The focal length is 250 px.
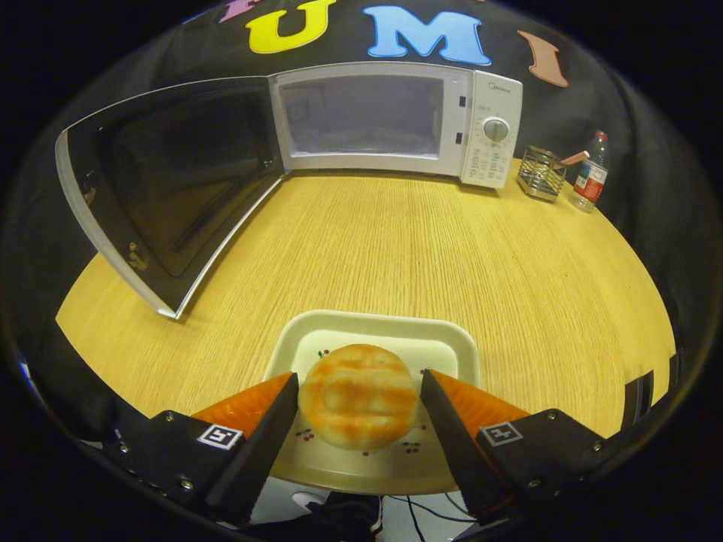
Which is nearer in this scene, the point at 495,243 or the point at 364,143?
the point at 495,243

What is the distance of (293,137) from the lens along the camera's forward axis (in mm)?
364

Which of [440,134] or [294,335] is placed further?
[440,134]

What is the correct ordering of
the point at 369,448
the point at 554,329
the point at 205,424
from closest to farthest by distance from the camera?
the point at 205,424
the point at 369,448
the point at 554,329

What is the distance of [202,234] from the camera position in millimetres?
225

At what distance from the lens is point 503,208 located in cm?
32.4

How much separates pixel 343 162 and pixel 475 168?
8.52 inches

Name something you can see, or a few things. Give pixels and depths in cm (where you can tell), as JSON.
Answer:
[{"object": "dial", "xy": [495, 130], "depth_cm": 25.6}, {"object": "white microwave", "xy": [399, 120], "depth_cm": 32.6}, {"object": "plastic bottle", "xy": [590, 176]}, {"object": "cream rectangular plate", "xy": [385, 331], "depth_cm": 18.1}, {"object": "wire holder", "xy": [542, 172]}]

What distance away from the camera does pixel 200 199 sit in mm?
217

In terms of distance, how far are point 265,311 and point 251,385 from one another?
3.07 inches

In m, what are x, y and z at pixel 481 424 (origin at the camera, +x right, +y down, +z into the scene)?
(0.050, 0.073, 0.074)

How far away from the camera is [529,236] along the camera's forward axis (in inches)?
10.78

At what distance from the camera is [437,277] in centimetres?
22.7

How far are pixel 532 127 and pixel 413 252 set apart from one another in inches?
25.80

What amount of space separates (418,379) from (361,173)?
378 millimetres

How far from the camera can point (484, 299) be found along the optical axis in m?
0.21

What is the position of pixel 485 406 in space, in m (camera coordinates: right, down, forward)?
(0.058, 0.072, 0.088)

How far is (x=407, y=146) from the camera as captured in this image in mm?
367
